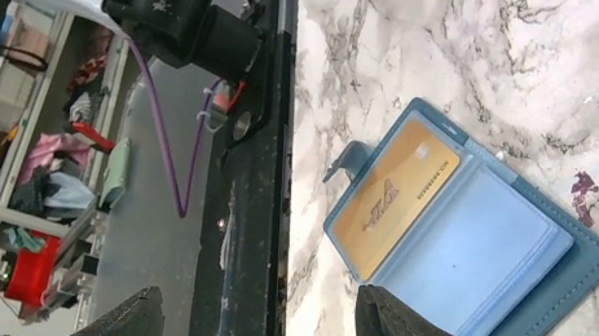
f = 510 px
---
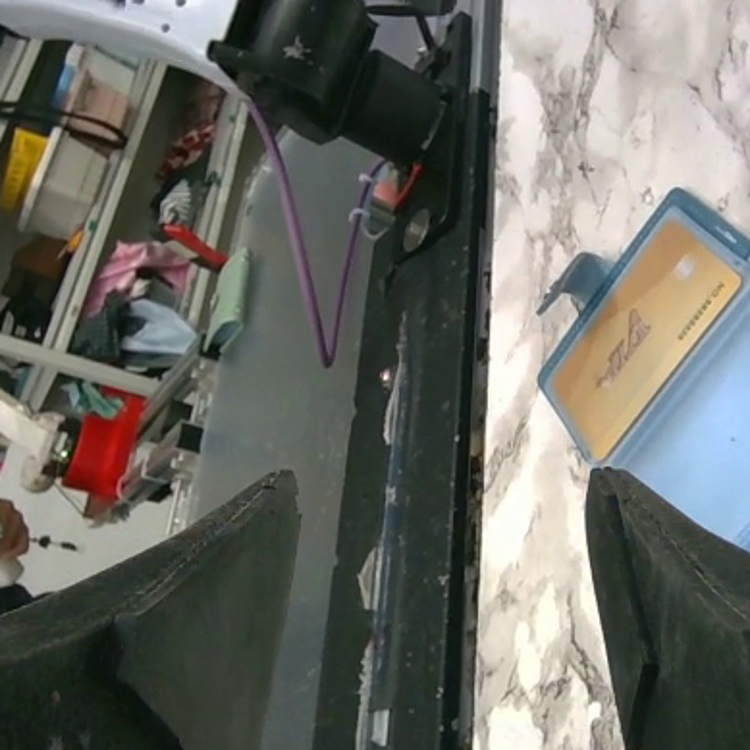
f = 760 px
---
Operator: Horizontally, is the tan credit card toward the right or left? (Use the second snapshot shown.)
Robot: right
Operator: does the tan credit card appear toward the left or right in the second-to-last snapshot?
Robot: right
